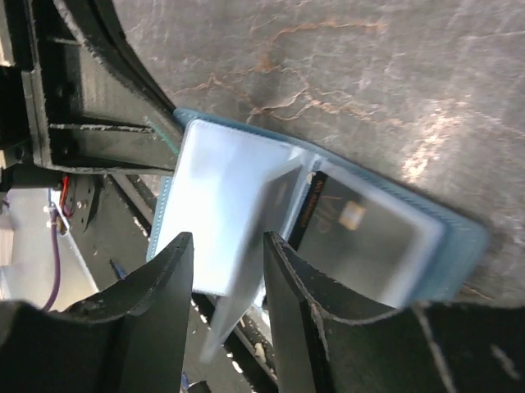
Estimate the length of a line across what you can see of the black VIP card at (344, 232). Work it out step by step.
Real span ≈ 5.4 cm
Opposite edges: (301, 209), (399, 263)
Span in the image = √((399 − 301)² + (263 − 209)²) = 112 px
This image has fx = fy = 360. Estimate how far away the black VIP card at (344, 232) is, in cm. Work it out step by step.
Depth = focal length × real span ÷ span in the image = 360 × 5.4 ÷ 112 = 17.4 cm
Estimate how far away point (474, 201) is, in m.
0.13
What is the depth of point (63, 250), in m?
0.46
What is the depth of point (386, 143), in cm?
15.4
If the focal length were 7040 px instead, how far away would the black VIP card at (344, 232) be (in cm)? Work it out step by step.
Depth = focal length × real span ÷ span in the image = 7040 × 5.4 ÷ 112 = 339.4 cm
